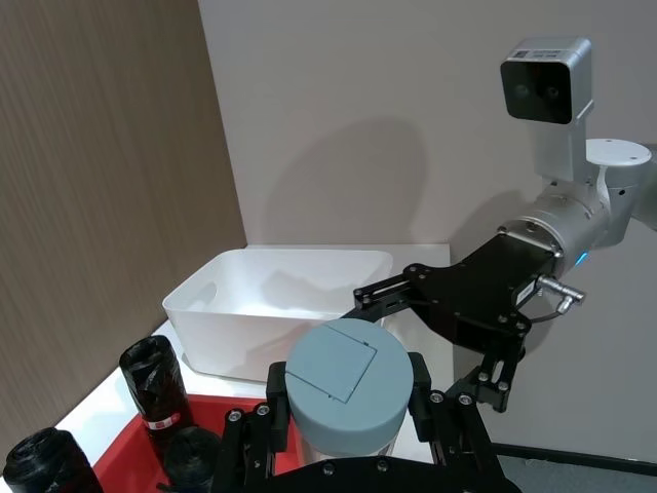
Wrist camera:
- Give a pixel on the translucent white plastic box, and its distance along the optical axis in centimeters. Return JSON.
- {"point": [237, 329], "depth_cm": 50.7}
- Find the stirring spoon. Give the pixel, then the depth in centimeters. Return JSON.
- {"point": null, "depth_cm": null}
